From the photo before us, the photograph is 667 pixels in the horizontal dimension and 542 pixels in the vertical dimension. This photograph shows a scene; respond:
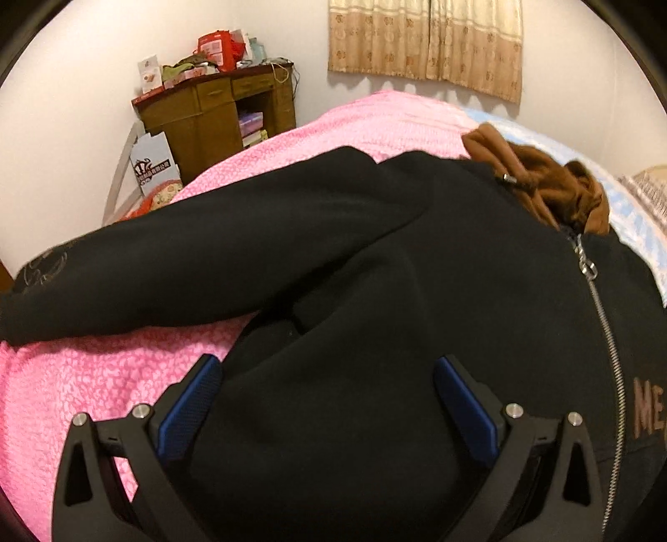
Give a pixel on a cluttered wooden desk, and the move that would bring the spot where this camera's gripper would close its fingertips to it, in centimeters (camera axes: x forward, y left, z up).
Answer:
[217, 109], offset (88.4, 55.7, 95.1)

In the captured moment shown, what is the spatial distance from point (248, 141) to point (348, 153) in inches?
61.80

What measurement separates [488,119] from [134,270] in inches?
41.07

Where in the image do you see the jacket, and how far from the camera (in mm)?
(375,292), 124 mm

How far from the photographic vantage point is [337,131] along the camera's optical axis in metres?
0.347

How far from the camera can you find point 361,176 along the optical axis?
6.66 inches

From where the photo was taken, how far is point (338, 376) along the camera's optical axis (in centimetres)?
10.8

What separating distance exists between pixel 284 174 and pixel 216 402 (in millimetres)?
148

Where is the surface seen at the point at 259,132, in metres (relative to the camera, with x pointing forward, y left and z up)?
(1.487, 0.443, 1.038)

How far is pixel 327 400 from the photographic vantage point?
102 millimetres

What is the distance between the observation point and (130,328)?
0.117 metres

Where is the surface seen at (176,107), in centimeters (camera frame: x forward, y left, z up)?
(90.8, 76.1, 91.0)

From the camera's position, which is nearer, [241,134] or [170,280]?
[170,280]

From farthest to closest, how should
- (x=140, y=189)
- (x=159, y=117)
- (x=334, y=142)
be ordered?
(x=140, y=189) → (x=159, y=117) → (x=334, y=142)

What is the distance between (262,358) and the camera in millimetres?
122

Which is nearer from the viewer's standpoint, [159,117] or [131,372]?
[131,372]

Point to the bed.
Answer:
[84,375]

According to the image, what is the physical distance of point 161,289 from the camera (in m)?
0.111

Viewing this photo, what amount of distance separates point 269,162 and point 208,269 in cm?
19.0

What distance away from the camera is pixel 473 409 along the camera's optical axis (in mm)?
70
